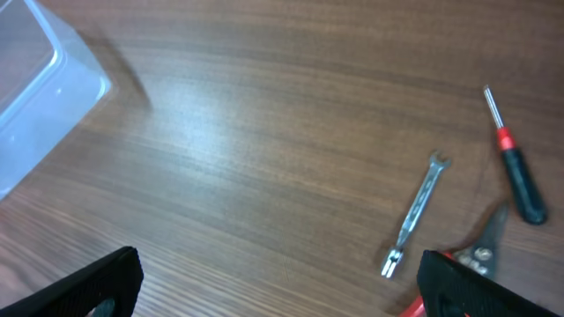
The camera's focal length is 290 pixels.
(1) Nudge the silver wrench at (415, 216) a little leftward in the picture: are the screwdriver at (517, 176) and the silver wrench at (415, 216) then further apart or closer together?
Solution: further apart
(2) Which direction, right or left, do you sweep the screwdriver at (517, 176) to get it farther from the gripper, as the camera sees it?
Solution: right
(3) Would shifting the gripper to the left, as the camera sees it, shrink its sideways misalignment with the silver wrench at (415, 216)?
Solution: no
